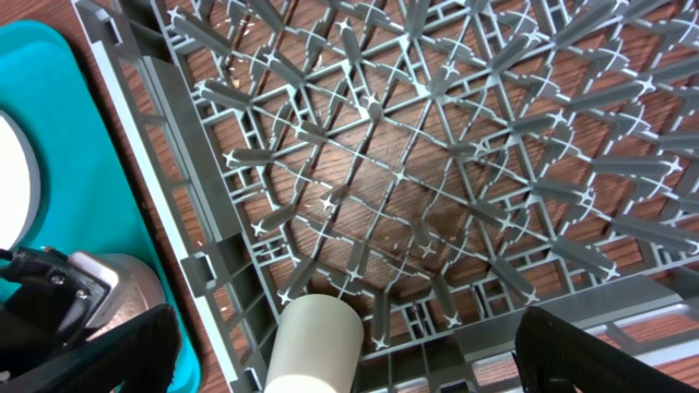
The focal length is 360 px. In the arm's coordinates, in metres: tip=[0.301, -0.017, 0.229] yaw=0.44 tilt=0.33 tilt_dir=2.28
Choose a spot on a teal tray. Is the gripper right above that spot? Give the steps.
Teal tray: at (89, 217)
Where the gripper would land: (371, 205)
Error right in the picture ~ -0.289 m
Error up in the picture ~ -0.020 m
Picture right, in the arm's axes = (cos(yaw), sin(yaw)) = (cos(0.44), sin(0.44)) = (0.905, 0.426)
Picture up, in the arm's axes = (-sin(yaw), cos(yaw)) = (-0.426, 0.905)
Move = error right * picture right + error up * picture up = -0.289 * (0.905, 0.426) + (-0.020) * (-0.426, 0.905) = (-0.253, -0.141) m
Goal = tip + move = (0.301, -0.017) + (-0.253, -0.141) = (0.048, -0.158) m
Distance to move = sqrt((-0.253)**2 + (-0.141)**2) = 0.290 m
Lined up (within 0.02 m)? 0.290 >= 0.02, so no
